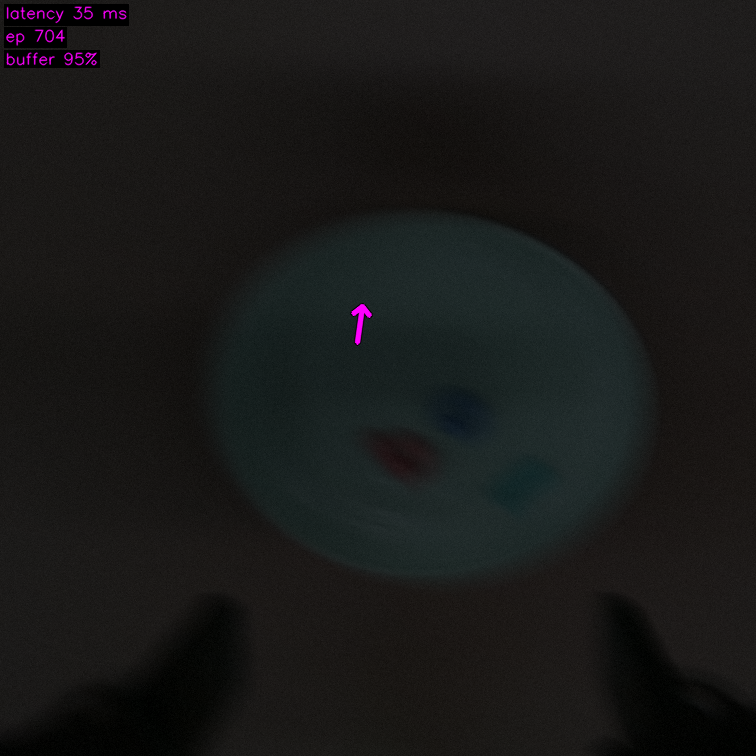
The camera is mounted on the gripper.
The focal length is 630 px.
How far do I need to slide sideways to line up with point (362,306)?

Left by 3.5 cm

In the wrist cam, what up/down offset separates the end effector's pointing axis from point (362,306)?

Up by 8.3 cm

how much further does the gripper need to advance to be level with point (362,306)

Roughly 12.4 cm

